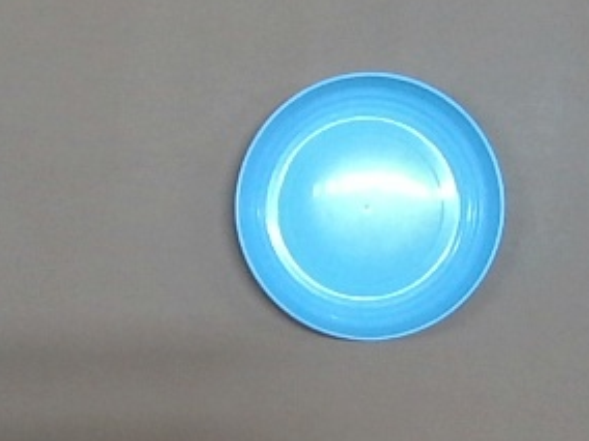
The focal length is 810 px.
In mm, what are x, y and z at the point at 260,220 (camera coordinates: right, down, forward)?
(-26, 1, 606)

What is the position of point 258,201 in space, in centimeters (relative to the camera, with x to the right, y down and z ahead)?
(-2.8, -1.3, 60.5)

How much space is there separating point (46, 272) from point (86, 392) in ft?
0.325

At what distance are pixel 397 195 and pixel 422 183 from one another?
0.068ft

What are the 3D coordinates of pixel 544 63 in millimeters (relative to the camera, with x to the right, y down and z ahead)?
(189, -118, 626)

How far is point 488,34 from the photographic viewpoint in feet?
2.054

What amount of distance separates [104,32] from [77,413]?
0.297 m

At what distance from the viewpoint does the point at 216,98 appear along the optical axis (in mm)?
622

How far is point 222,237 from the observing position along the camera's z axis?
0.619 meters

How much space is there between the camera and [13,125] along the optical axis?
61.9cm

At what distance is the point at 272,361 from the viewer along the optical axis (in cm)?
61.7

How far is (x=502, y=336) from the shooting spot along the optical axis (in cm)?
61.9

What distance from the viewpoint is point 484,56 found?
625 mm

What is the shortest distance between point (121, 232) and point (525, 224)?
0.310m

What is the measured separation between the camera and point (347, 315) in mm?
604

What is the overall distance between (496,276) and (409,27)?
201 mm

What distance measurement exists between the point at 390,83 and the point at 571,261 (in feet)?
0.637

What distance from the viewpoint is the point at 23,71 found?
0.621 meters
